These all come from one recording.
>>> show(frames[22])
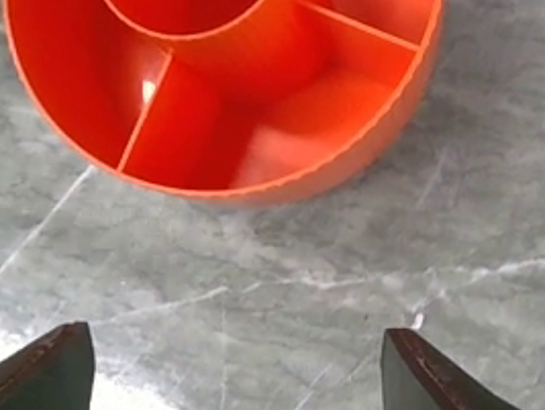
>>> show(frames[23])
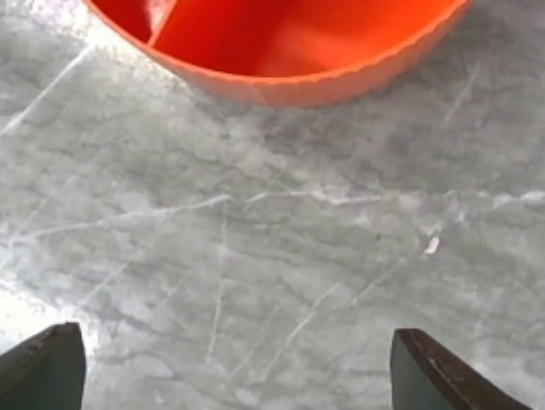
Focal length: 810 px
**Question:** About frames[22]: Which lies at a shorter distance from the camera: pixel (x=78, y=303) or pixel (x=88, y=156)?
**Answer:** pixel (x=88, y=156)

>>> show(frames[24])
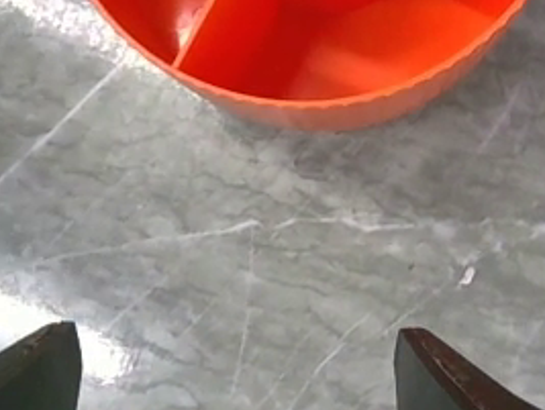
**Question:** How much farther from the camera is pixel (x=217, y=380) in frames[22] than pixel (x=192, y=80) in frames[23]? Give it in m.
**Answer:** 0.097 metres

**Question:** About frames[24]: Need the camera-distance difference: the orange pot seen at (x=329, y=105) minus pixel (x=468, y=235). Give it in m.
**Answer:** -0.087 metres

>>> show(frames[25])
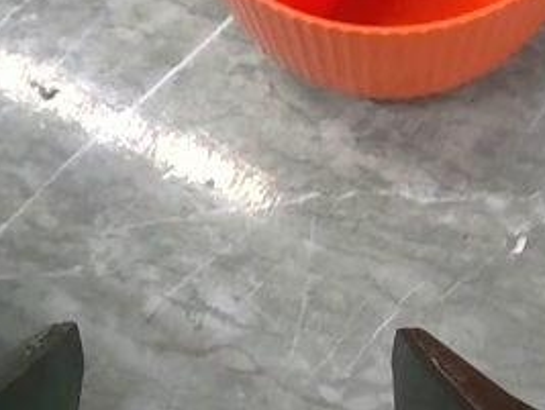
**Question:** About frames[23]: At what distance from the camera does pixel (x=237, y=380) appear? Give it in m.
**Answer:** 0.323 metres

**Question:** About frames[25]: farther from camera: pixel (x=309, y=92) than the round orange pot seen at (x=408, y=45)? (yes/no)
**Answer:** yes

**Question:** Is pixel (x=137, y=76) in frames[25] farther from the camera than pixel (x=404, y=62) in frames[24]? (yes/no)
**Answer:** yes

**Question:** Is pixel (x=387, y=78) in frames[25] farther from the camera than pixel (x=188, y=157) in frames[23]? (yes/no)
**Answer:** no

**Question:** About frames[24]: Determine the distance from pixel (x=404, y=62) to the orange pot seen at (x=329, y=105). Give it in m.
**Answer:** 0.079 metres

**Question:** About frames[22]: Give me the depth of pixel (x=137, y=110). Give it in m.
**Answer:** 0.337 metres

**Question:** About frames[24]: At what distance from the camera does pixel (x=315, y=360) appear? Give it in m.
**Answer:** 0.309 metres

